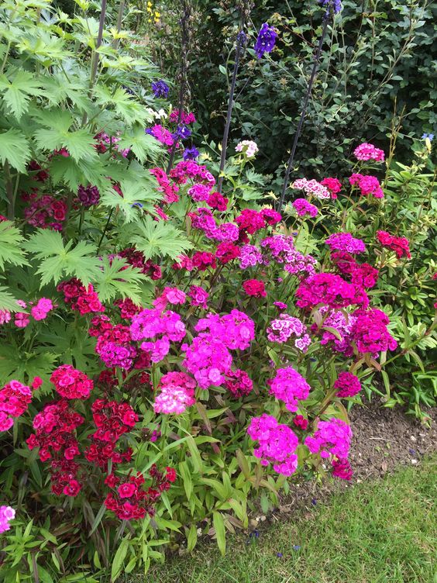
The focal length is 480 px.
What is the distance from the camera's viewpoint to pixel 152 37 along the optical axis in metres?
5.42

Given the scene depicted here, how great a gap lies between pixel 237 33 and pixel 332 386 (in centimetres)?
232

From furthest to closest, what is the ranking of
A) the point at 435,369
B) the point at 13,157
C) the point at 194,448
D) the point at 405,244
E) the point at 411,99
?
the point at 411,99, the point at 435,369, the point at 405,244, the point at 194,448, the point at 13,157

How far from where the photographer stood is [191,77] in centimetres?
536

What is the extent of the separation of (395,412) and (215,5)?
4.50 m

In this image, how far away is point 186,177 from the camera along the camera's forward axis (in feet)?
9.16

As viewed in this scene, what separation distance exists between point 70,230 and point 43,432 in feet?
3.21

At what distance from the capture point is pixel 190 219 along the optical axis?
2.63 metres

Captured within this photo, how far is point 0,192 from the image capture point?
1953 millimetres

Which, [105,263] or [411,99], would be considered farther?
[411,99]

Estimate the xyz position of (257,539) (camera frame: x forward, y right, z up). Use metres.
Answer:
(2.37, 0.19, -1.22)

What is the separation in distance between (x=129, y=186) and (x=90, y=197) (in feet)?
0.57

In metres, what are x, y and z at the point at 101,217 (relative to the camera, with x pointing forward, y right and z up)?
(2.67, -0.65, 0.41)

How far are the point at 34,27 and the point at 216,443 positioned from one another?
6.63 ft

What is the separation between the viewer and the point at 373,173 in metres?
4.39

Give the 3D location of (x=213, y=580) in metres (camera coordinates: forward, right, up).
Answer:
(2.12, -0.02, -1.28)

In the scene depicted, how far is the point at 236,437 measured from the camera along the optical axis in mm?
2402

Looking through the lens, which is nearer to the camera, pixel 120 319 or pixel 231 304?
pixel 120 319

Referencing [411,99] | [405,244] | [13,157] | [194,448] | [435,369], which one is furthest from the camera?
[411,99]

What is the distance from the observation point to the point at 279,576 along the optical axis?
219 centimetres

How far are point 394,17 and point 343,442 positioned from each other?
3.86 m

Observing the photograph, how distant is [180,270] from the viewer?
8.27 ft
